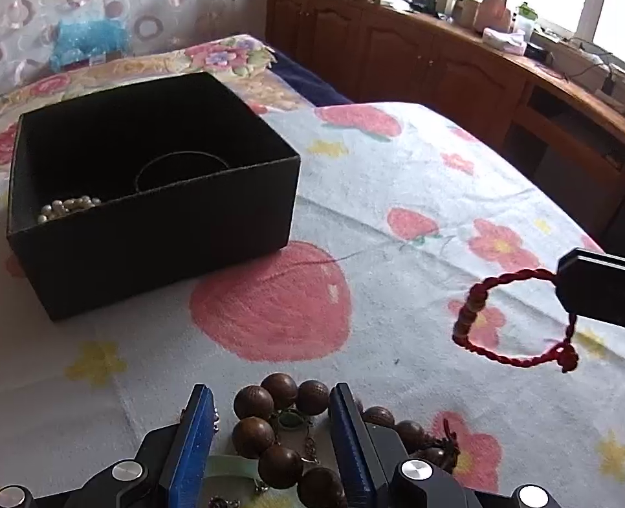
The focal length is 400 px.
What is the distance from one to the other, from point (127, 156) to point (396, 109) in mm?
269

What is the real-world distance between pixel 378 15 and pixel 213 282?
5.254 feet

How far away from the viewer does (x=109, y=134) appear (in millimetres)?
223

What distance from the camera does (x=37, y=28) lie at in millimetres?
1301

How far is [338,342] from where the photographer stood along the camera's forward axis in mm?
175

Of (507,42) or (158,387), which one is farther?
(507,42)

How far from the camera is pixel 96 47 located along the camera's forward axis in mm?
1476

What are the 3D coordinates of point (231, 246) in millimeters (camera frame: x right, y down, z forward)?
(-38, -4, 186)

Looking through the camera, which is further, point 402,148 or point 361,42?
point 361,42

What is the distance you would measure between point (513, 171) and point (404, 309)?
23.0 cm

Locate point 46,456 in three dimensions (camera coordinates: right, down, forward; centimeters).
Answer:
(-10.1, 7.6, 11.2)

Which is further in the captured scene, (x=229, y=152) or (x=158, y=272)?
(x=229, y=152)

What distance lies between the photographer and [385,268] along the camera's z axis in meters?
0.214

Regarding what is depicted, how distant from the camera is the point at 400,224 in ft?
0.799

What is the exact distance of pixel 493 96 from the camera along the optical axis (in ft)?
3.777

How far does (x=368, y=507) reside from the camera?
66 mm

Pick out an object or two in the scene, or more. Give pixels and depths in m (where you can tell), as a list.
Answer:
- pearl strand (65, 208)
- thin dark bangle (178, 169)
- open black box (150, 192): 0.141 m
- strawberry-print bedspread (402, 179): 0.283 m
- red cord bracelet (512, 319)

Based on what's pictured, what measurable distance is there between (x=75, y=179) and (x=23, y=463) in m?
0.176
